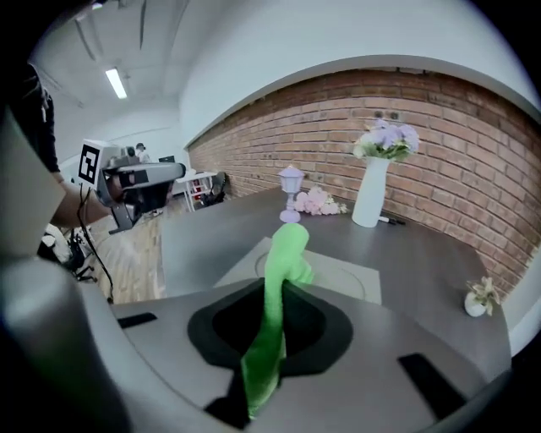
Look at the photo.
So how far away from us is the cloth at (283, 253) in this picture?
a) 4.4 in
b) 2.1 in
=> a) 4.4 in
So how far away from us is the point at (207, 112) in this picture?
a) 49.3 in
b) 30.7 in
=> a) 49.3 in
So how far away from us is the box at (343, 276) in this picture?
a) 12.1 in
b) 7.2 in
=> b) 7.2 in
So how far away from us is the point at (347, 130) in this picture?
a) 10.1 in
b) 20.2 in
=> b) 20.2 in
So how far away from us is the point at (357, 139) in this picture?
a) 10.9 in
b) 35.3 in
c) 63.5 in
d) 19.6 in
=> d) 19.6 in
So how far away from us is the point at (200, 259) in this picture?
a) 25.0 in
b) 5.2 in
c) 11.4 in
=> c) 11.4 in
